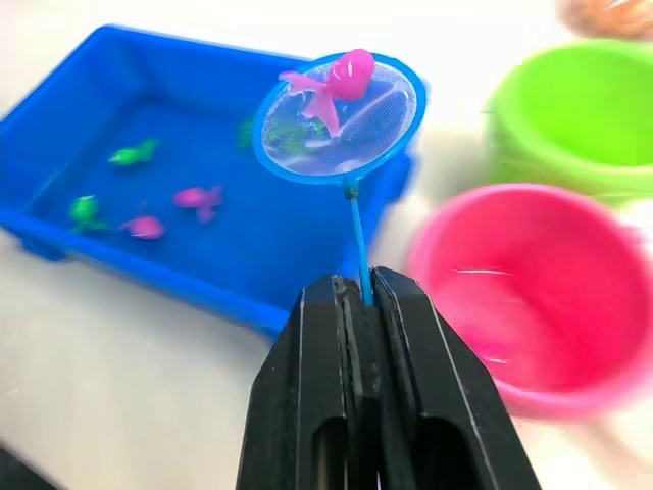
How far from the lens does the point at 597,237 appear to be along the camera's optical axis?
0.20 m

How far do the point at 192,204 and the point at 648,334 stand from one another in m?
0.29

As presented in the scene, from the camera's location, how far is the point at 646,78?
9.69 inches

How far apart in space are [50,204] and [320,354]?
1.159 ft

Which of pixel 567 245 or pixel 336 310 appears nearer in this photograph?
pixel 336 310

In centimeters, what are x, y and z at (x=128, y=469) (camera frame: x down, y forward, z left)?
(13.6, 23.7, 11.9)

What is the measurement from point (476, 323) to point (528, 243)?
5.7 cm

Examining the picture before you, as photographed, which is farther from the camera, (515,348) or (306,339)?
(515,348)

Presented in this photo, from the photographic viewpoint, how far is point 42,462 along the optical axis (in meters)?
0.24

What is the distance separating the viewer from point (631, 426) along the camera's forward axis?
221 mm

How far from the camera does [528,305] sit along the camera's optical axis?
24.7 centimetres

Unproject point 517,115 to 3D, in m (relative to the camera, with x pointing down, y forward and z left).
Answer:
(-0.074, 0.232, -0.112)

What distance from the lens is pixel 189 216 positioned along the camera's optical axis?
1.007ft

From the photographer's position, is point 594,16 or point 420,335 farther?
point 594,16

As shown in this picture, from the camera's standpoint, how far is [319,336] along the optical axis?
0.07 metres

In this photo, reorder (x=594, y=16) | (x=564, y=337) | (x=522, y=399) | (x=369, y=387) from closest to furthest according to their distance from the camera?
(x=369, y=387), (x=522, y=399), (x=564, y=337), (x=594, y=16)

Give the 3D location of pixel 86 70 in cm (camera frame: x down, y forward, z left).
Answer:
(-14.5, 33.3, 20.3)

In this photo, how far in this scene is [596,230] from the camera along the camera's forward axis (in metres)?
0.20

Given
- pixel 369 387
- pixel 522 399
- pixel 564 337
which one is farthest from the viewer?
pixel 564 337

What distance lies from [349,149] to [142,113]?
0.935ft

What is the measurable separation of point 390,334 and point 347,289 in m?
0.01

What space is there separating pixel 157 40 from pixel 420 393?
0.36 m

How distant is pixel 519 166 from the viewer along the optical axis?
235mm
